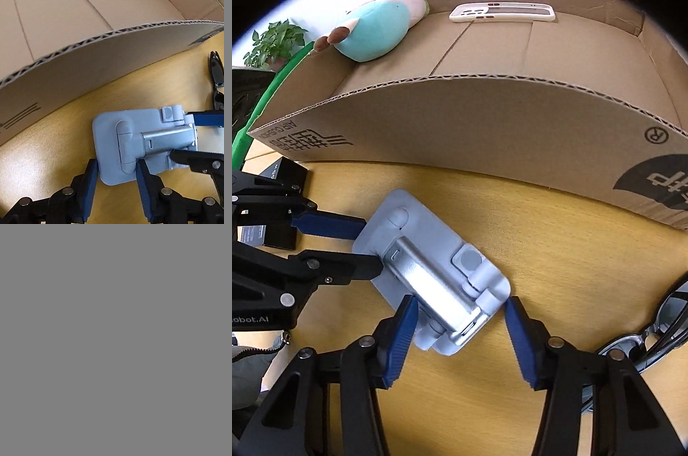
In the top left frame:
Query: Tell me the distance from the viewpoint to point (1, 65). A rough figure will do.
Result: 4 inches.
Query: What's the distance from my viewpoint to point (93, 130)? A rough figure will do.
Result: 5 inches.
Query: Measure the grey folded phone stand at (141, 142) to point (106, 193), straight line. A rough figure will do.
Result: 2 inches.
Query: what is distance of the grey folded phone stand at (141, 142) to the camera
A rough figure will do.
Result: 4 inches.
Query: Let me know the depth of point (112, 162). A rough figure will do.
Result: 4 inches.
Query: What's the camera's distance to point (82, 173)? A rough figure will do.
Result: 5 inches.
